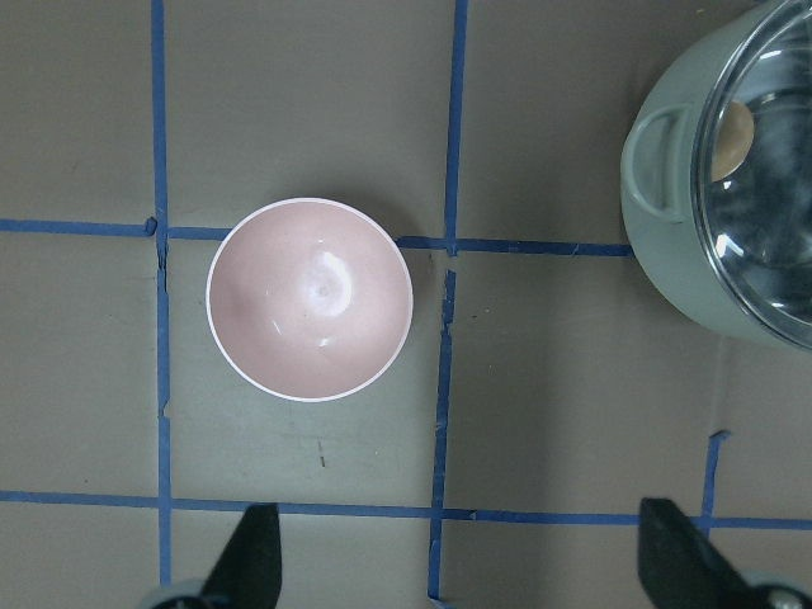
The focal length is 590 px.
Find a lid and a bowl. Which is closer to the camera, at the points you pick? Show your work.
Lid: at (754, 142), depth ~ 44.2 cm
Bowl: at (311, 301), depth ~ 48.8 cm
Compare the depths: 44.2 < 48.8
Closer to the camera: lid
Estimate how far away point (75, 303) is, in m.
0.491
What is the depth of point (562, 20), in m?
0.464
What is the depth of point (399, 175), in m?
0.480
